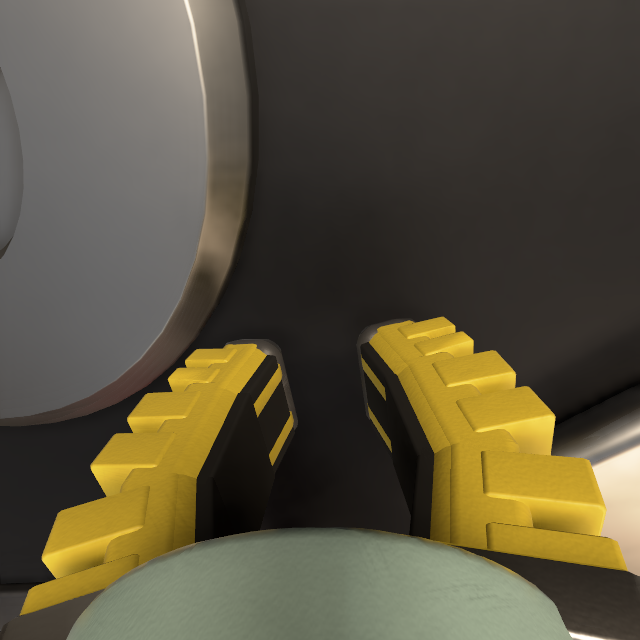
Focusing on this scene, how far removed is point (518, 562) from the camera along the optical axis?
5.1 centimetres

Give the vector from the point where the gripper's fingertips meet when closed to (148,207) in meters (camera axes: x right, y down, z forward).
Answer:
(-0.049, -0.053, -0.001)

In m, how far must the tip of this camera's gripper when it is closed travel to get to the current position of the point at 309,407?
0.048

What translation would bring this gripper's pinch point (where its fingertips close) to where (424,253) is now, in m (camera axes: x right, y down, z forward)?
(0.031, -0.042, 0.014)

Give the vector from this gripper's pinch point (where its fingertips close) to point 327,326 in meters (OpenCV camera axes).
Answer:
(0.001, -0.019, 0.029)

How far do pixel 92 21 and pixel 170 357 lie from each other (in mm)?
95

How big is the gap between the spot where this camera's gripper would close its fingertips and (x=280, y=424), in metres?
0.014

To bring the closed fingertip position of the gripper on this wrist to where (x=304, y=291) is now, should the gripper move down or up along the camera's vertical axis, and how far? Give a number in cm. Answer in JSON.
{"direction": "up", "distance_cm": 3.1}

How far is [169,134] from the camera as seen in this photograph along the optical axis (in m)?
0.106

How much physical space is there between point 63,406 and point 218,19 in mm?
136

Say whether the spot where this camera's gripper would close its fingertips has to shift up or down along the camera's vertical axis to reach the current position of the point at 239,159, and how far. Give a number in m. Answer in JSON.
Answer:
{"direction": "up", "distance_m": 0.065}

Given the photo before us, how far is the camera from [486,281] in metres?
0.133

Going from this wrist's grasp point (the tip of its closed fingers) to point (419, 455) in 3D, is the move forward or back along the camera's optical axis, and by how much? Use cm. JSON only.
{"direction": "back", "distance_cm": 4.2}

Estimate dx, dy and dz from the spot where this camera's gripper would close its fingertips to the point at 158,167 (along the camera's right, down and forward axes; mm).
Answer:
(-44, -62, -6)

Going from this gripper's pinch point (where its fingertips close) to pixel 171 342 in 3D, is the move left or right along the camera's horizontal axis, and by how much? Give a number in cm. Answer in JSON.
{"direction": "left", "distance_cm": 5.1}

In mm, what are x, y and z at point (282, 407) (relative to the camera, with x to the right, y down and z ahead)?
(-10, 24, 117)

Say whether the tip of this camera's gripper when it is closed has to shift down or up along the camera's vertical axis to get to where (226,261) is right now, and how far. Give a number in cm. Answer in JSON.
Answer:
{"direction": "up", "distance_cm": 3.9}

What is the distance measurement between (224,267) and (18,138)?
7.2 centimetres

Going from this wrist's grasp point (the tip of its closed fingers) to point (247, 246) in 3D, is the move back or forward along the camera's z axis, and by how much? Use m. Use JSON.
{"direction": "forward", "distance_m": 0.018}

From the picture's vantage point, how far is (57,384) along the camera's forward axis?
0.149 m
